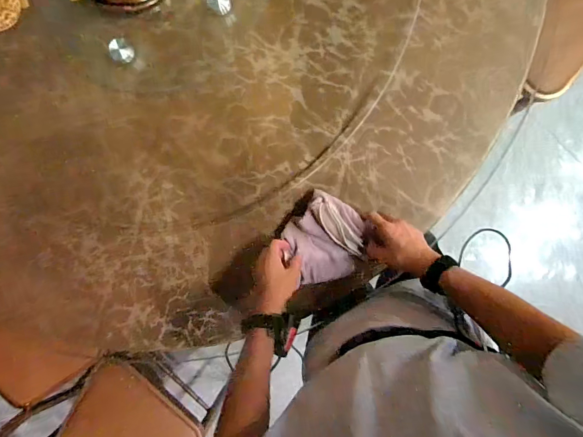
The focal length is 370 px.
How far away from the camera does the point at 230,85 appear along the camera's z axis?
705mm

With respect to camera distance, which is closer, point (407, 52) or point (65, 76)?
point (407, 52)

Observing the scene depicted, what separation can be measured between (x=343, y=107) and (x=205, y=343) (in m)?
0.53

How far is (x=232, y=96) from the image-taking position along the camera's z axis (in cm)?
70.5

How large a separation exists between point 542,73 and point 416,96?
0.81 metres

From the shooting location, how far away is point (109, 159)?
0.73 m

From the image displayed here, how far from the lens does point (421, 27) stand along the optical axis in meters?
0.67

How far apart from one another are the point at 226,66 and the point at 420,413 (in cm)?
64.8

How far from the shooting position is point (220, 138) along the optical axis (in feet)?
2.33

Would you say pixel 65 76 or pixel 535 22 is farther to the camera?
pixel 65 76

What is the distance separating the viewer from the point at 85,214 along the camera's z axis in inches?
28.81

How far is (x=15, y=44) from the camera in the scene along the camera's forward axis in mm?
745

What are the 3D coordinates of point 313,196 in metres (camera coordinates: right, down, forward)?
(0.041, -0.040, 0.681)

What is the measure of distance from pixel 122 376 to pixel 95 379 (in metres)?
0.08

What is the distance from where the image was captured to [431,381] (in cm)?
38.3

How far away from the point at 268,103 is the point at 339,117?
0.14m

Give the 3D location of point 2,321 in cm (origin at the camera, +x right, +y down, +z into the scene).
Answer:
(-85.0, 30.2, 107.7)

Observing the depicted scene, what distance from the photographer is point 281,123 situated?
2.288 feet

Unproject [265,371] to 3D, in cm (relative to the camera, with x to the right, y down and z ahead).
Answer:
(-3.6, 21.0, 50.4)

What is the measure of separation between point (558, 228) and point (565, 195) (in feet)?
0.47
